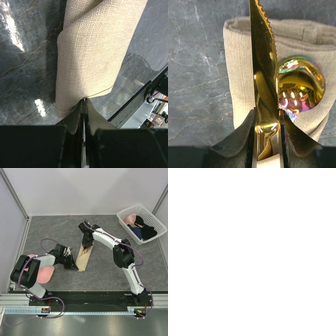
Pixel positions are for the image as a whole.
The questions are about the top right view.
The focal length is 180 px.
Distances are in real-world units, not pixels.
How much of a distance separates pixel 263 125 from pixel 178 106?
135mm

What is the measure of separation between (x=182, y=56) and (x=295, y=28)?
0.121 metres

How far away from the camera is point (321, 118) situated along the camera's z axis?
152mm

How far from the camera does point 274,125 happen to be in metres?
0.133

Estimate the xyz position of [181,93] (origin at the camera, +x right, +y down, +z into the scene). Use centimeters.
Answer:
(-8.1, 1.1, 21.2)

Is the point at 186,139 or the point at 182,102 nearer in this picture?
the point at 182,102

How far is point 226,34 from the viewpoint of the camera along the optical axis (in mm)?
120

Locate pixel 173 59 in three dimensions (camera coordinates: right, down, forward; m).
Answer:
(-0.080, -0.025, 0.191)

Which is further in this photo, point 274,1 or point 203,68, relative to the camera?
point 203,68

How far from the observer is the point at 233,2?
0.474 feet

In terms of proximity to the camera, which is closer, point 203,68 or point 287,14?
point 287,14

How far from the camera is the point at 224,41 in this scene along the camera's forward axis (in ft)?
0.413

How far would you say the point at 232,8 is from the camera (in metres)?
0.147

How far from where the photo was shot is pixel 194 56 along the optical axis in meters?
0.181

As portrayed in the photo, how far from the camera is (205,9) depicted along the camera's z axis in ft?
0.506

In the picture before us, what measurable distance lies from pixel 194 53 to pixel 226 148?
129mm

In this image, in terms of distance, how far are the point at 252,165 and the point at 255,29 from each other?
71 mm

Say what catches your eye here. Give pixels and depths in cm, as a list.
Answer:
- spoon (301, 85): 12.9 cm
- shiny golden knife (262, 61): 11.0 cm
